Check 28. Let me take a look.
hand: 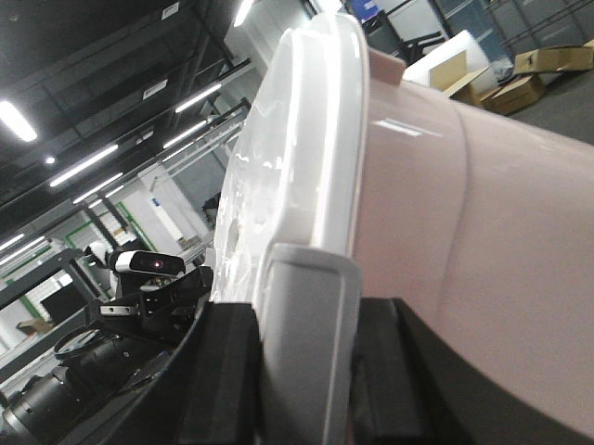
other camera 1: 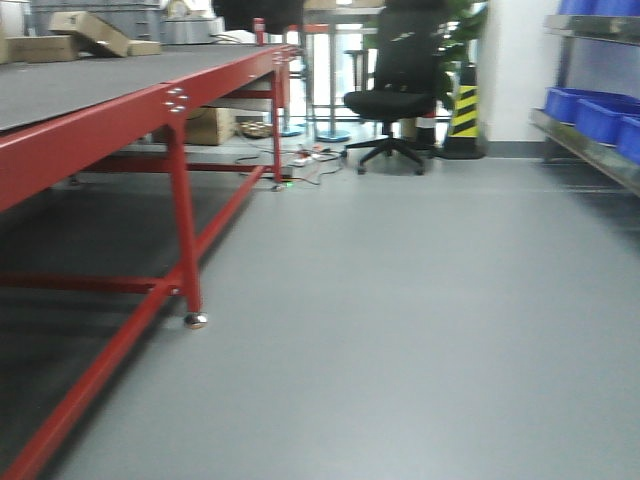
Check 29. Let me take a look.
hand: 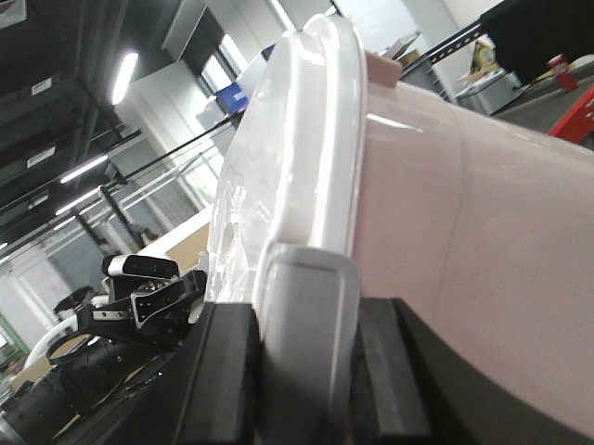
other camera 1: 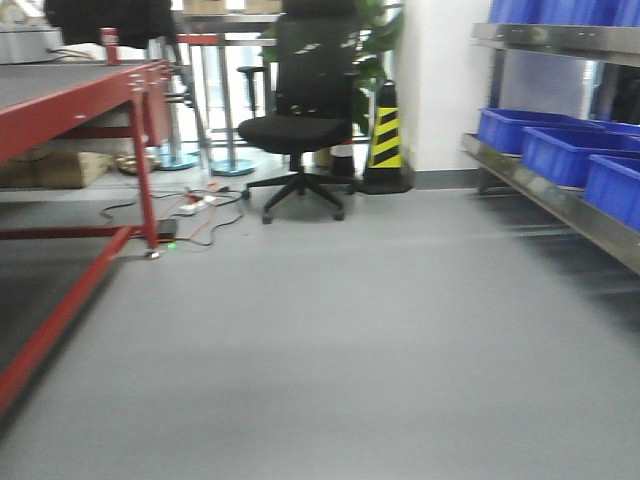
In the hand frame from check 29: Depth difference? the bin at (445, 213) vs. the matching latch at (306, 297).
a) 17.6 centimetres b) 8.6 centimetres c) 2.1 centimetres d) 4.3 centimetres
d
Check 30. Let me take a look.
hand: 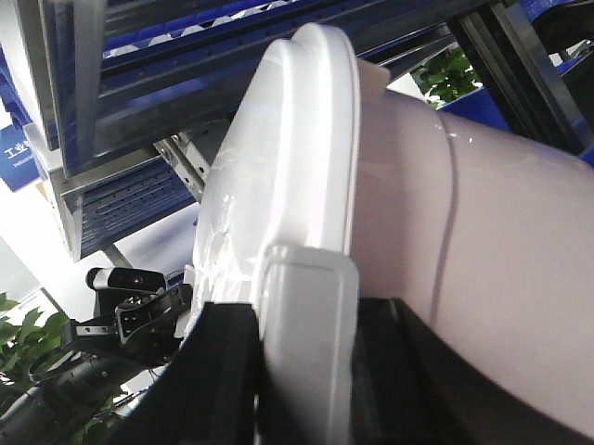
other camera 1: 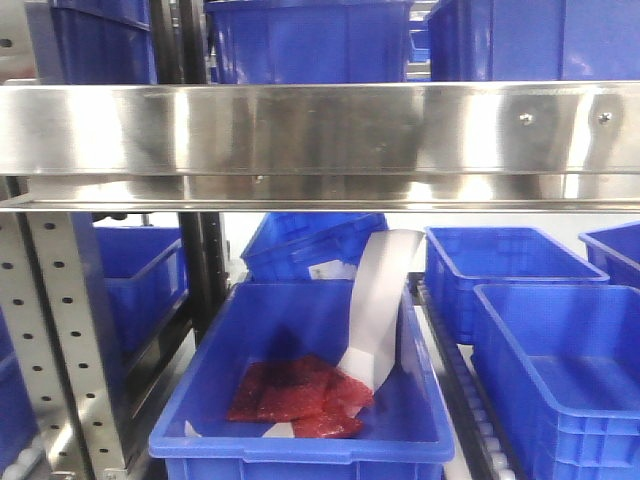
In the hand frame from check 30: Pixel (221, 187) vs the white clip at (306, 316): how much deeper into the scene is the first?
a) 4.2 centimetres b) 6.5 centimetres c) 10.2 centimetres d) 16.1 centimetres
c
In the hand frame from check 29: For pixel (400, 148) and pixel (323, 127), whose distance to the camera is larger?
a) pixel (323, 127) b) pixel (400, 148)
b
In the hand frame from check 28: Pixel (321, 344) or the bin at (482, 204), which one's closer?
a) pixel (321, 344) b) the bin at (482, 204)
a
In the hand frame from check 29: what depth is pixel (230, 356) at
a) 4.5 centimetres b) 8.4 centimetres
b
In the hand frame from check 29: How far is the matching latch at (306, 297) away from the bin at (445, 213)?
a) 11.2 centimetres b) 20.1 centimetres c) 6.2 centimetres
c
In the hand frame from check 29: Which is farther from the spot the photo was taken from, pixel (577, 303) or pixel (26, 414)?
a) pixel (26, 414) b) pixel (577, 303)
a
